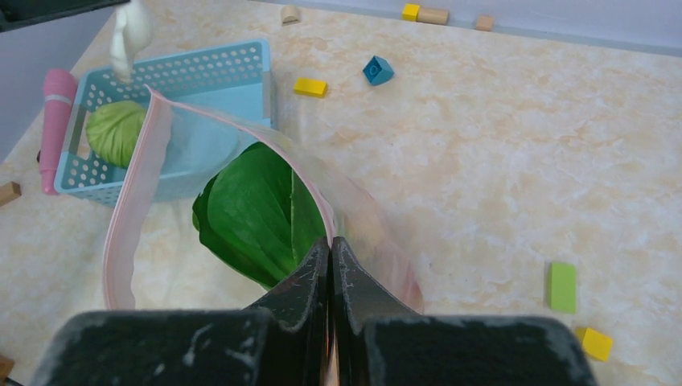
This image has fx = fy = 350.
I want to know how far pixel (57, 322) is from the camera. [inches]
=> That's 18.5 inches.
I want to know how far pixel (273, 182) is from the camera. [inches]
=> That's 8.1 inches.
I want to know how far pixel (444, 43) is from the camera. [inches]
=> That's 22.4 inches.
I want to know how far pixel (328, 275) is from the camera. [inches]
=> That's 4.3 inches.
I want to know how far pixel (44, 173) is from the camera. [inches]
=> That's 21.2 inches.
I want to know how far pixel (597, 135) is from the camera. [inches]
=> That's 18.6 inches.
